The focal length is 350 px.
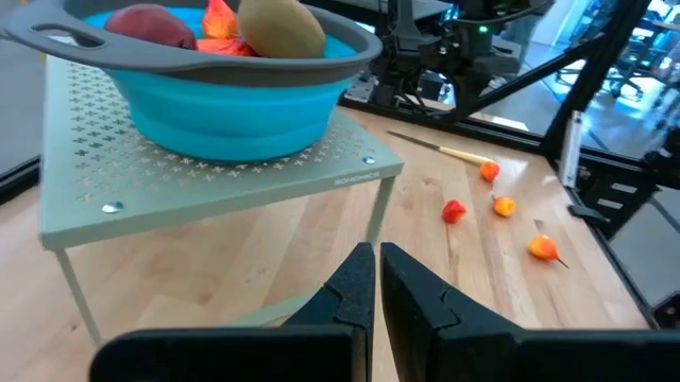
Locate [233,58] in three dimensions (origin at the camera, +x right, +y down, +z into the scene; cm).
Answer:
(-5.0, -6.2, 15.6)

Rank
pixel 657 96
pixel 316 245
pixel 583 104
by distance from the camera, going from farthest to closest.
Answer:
pixel 657 96 > pixel 583 104 > pixel 316 245

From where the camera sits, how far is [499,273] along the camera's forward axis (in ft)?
1.385

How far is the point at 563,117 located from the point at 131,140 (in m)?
0.757

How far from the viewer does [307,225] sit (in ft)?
1.420

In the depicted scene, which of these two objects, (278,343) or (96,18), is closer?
(278,343)

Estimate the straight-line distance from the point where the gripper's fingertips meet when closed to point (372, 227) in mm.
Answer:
218

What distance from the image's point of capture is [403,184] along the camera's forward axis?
0.547m

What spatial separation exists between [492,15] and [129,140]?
491 mm

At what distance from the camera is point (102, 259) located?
13.38 inches

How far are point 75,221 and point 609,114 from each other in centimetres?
465.2

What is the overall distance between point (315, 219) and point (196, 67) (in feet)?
1.019

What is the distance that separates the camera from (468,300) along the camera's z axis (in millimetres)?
69

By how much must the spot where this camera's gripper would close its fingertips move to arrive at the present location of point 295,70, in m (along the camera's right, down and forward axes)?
(-0.034, -0.082, 0.063)

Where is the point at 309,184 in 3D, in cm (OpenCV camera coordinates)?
(-2.3, -0.7, 23.9)

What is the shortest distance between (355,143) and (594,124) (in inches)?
152.77

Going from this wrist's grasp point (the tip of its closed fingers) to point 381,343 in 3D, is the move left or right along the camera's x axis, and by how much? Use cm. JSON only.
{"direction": "right", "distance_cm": 2.7}

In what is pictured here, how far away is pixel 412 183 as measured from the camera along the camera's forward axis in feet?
1.820

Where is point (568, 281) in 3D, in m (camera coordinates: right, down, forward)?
(0.285, 0.110, 0.429)

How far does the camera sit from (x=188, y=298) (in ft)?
1.056

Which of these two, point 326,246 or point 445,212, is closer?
point 326,246

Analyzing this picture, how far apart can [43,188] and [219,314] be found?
17.9 centimetres

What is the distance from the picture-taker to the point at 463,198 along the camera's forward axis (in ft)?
1.780

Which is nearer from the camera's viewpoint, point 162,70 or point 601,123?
point 162,70

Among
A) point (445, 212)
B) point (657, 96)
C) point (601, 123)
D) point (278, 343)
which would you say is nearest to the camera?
point (278, 343)

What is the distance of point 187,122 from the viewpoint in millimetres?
192

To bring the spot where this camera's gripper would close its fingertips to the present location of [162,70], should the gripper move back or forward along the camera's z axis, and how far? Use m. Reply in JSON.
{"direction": "forward", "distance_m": 0.031}
